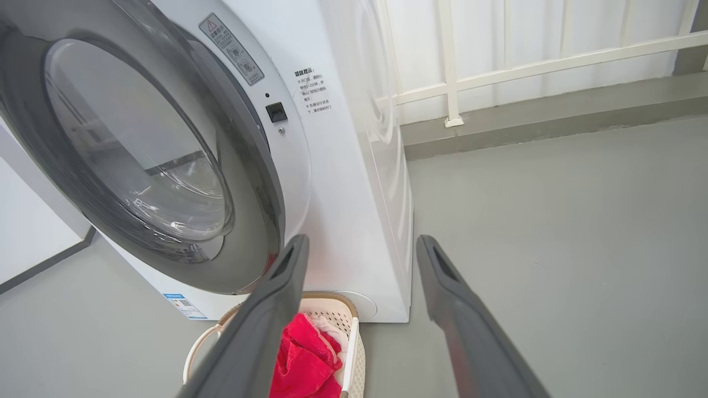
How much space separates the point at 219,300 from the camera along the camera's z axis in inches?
23.89

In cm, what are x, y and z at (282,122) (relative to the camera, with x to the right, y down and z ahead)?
(-8.8, -9.3, 34.5)

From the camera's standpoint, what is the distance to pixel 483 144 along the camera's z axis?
994 millimetres

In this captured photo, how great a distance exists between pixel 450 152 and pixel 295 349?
855 millimetres

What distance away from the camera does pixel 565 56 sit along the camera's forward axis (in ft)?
3.03

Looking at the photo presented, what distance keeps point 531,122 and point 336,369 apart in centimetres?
96.3

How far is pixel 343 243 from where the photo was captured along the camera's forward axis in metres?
0.42

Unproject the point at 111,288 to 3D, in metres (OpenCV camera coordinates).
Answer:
(-0.818, 0.317, 0.899)

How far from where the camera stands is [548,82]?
1022 mm

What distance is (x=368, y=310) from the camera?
1.690ft

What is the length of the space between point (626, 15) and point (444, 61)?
57.9 centimetres

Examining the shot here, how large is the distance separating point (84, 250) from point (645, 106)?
7.078ft

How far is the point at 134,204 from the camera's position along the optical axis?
18.42 inches

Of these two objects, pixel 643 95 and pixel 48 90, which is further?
pixel 643 95

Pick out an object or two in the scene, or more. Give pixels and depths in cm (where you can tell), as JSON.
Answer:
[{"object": "door", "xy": [249, 182]}, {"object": "white railing", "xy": [500, 76], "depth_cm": 96.9}]

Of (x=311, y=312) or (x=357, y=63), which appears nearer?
(x=357, y=63)

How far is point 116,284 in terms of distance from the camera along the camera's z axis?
2.990 feet

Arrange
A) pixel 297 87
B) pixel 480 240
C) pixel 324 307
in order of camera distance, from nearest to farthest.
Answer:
pixel 297 87, pixel 324 307, pixel 480 240
